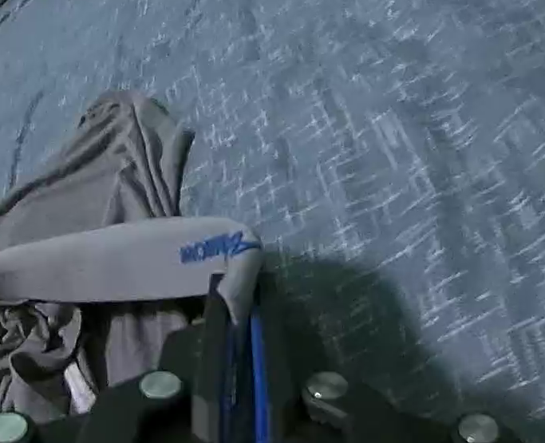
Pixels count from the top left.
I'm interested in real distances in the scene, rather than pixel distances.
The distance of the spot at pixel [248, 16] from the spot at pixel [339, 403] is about twenty-six centimetres.
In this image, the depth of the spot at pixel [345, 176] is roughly nineteen centimetres.
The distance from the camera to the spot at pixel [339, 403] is eight centimetres.
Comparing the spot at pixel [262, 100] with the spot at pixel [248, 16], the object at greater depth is the spot at pixel [248, 16].
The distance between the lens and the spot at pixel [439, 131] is eighteen centimetres.
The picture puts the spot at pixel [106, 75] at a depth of thirty-five centimetres.
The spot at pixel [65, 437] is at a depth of seven centimetres.
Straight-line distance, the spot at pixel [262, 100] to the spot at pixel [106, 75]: seventeen centimetres.
